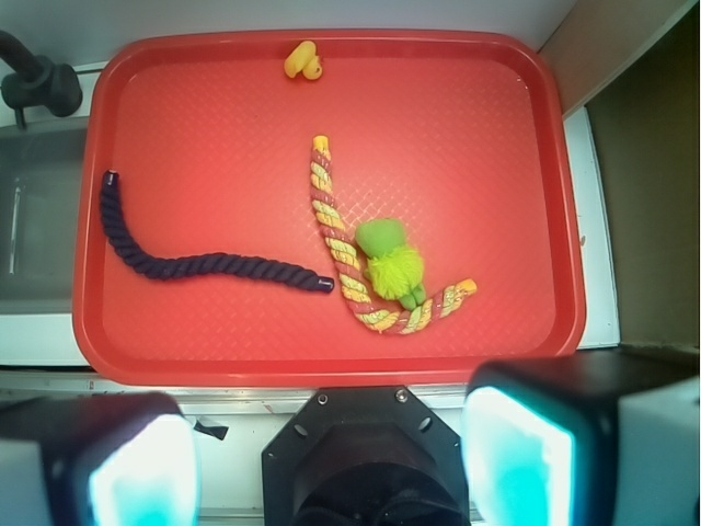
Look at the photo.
The camera sees the red tray at (548, 163) at a depth of 11.5 inches.
From the viewpoint of this photo, pixel (359, 107) is 11.9 inches away.
Pixel (390, 152) has a depth from the camera of 11.7 inches.
From the red tray at (548, 163) to pixel (278, 223) it is 9.0 inches.
The camera sees pixel (35, 340) at a depth of 11.1 inches.
The photo places pixel (282, 388) at a depth of 10.8 inches.
